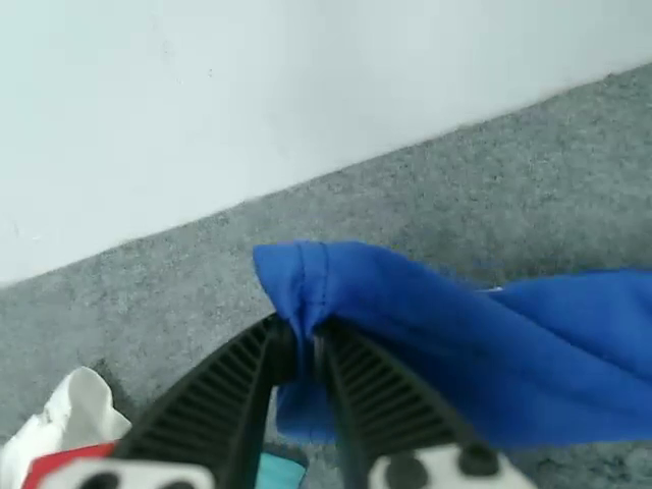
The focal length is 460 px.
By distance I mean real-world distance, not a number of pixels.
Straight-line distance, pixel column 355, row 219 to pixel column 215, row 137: 132 mm.
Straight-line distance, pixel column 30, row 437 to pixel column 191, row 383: 316 mm.
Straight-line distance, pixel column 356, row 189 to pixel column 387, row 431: 334 mm.
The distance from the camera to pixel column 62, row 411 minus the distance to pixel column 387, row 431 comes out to 252 mm.
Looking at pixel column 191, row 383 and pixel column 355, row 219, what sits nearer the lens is pixel column 191, row 383.
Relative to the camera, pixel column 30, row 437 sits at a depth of 330 mm.
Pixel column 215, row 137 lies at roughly 359 mm from the camera.
